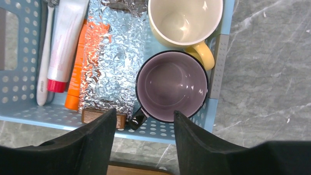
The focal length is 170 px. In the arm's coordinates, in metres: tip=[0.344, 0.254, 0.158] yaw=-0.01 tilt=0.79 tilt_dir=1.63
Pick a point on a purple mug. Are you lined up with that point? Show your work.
Purple mug: at (171, 82)
Spot straight below the gripper: (149, 102)
Gap right in the image ≈ 0.030 m
Gap up in the image ≈ 0.024 m
Image right, in the arm's axes = (cos(yaw), sin(yaw)) = (cos(-0.01), sin(-0.01)) = (1.000, -0.010)
Image up, in the arm's axes = (-sin(yaw), cos(yaw)) = (0.010, 1.000)
Move = gap right × image right + gap up × image up = 0.030 × (1.000, -0.010) + 0.024 × (0.010, 1.000) = (0.030, 0.024) m
Goal = tip + move = (0.344, 0.254) + (0.030, 0.024) = (0.374, 0.278) m
Distance to move = √(0.030² + 0.024²) = 0.038 m
Lined up (within 0.02 m)? 0.038 ≥ 0.02, so no
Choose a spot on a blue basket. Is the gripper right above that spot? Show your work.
Blue basket: at (7, 112)
Spot straight below the gripper: (149, 102)
Gap right in the image ≈ -0.195 m
Gap up in the image ≈ -0.016 m
Image right, in the arm's axes = (cos(yaw), sin(yaw)) = (cos(-0.01), sin(-0.01)) = (1.000, -0.010)
Image up, in the arm's axes = (-sin(yaw), cos(yaw)) = (0.010, 1.000)
Move = gap right × image right + gap up × image up = -0.195 × (1.000, -0.010) + (-0.016) × (0.010, 1.000) = (-0.195, -0.014) m
Goal = tip + move = (0.344, 0.254) + (-0.195, -0.014) = (0.149, 0.240) m
Distance to move = √((-0.195)² + (-0.014)²) = 0.196 m
Lined up (within 0.02 m)? 0.196 ≥ 0.02, so no
